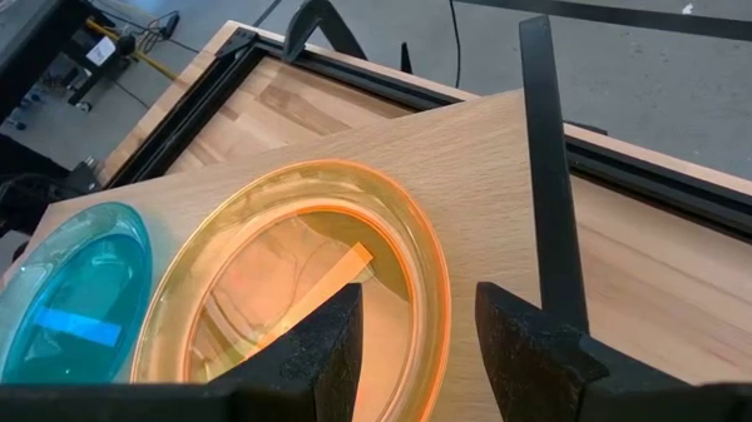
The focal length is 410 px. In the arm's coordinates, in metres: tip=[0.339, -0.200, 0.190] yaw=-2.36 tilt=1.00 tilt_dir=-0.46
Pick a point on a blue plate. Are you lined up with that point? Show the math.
Blue plate: pixel (69, 311)
Where the gripper would land if lowered vertically: (479, 345)
Error right in the picture ≈ -0.275 m
Error up in the picture ≈ 0.054 m
Picture right, in the arm's axes = (cos(yaw), sin(yaw)) = (cos(-2.36), sin(-2.36)) = (-0.710, -0.704)
Picture up, in the arm's axes = (-sin(yaw), cos(yaw)) = (0.704, -0.710)
Move = error right * picture right + error up * picture up = -0.275 * (-0.710, -0.704) + 0.054 * (0.704, -0.710) = (0.233, 0.155) m
Target = tip + move = (0.339, -0.200) + (0.233, 0.155) = (0.572, -0.045) m
Distance to move = sqrt(0.233^2 + 0.155^2) = 0.280 m
Lined up (within 0.02 m)? 0.280 >= 0.02, so no
